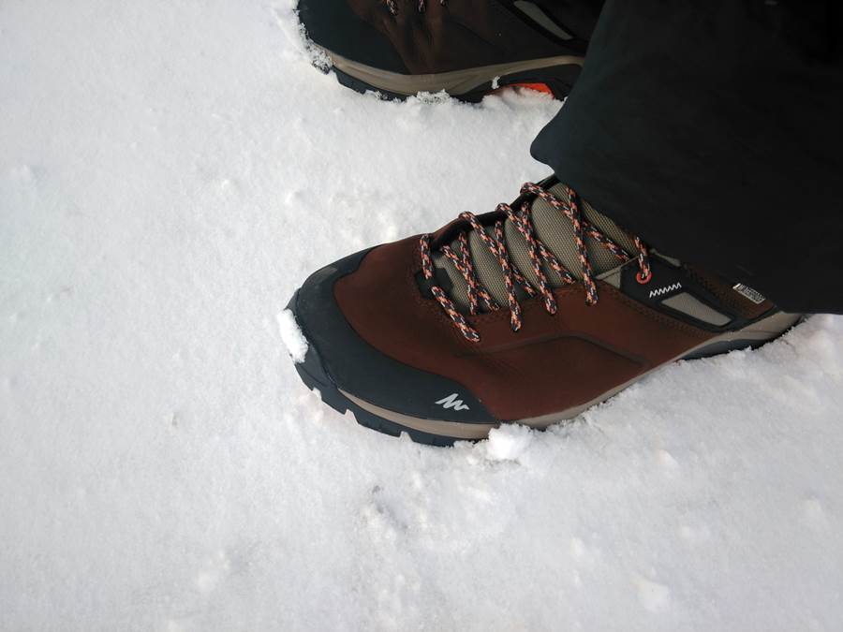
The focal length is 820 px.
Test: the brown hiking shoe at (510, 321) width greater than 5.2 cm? yes
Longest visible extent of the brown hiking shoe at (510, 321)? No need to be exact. Best guess, 27 cm.
